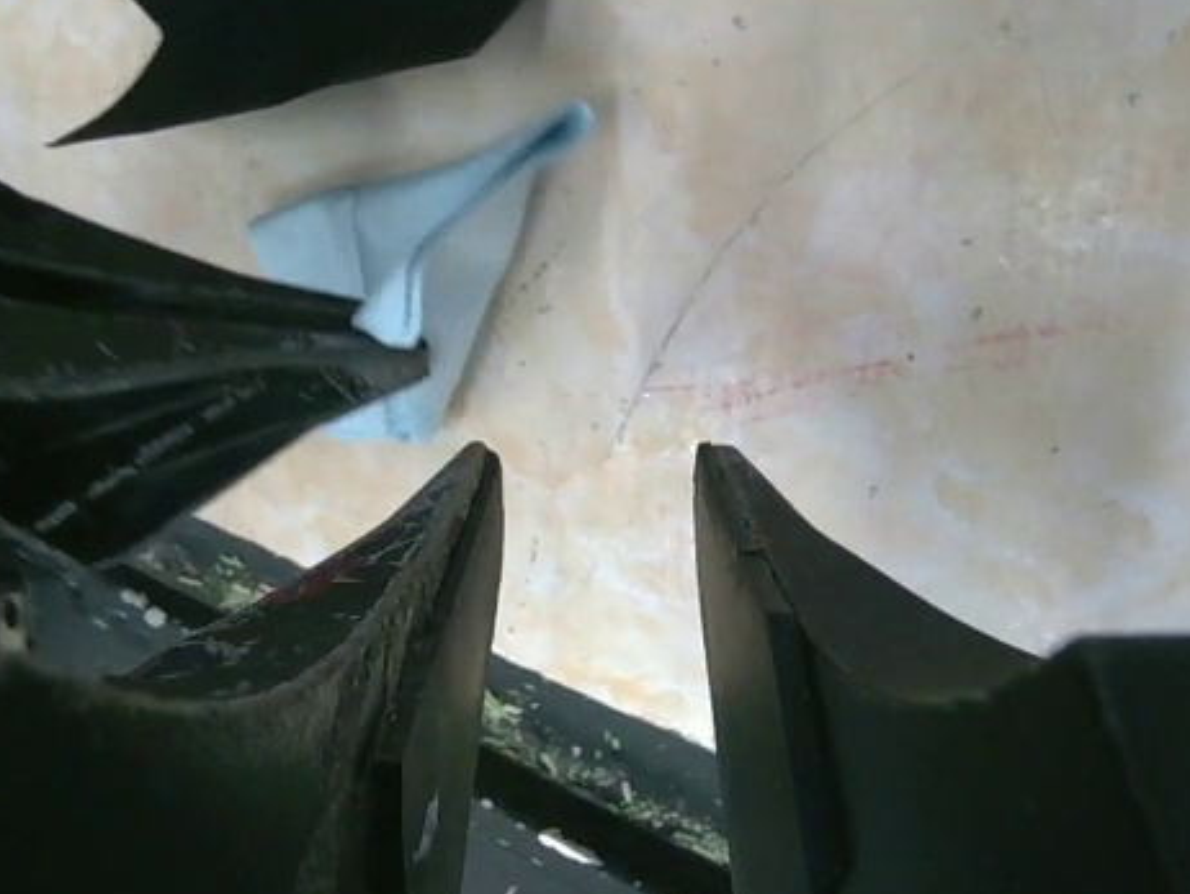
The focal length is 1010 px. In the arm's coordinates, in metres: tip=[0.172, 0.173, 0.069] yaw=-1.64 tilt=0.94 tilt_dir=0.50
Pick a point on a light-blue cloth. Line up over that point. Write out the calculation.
Light-blue cloth: at (464, 212)
Where the gripper would land: (796, 395)
Offset right in the picture: about -0.076 m
Offset up in the picture: about 0.035 m
Picture right, in the arm's axes = (cos(yaw), sin(yaw)) = (cos(-1.64), sin(-1.64)) = (-0.069, -0.998)
Picture up, in the arm's axes = (-sin(yaw), cos(yaw)) = (0.998, -0.069)
Move = offset right * picture right + offset up * picture up = -0.076 * (-0.069, -0.998) + 0.035 * (0.998, -0.069) = (0.040, 0.073) m
Goal = tip + move = (0.172, 0.173) + (0.040, 0.073) = (0.212, 0.246) m
Distance to move = sqrt(0.040^2 + 0.073^2) = 0.083 m
Lined up to begin with (within 0.02 m)? 0.083 >= 0.02, so no
